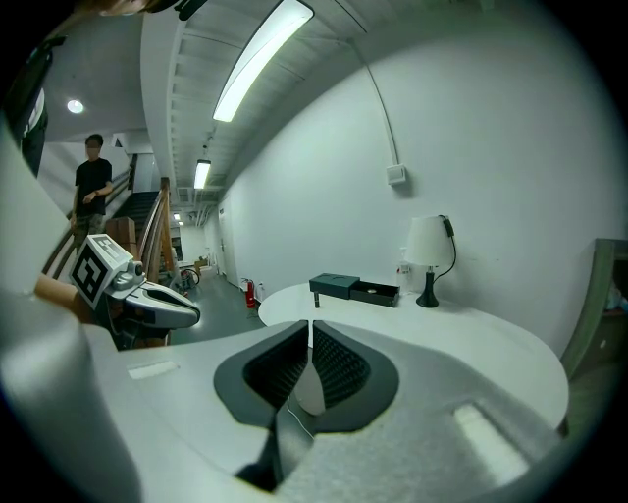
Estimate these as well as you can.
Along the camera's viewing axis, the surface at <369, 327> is 459 millimeters out.
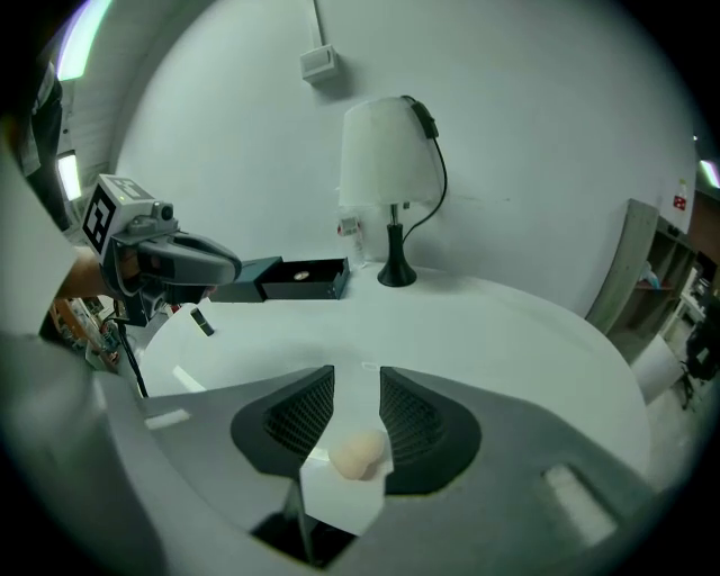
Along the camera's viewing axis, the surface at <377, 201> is 241 millimeters out.
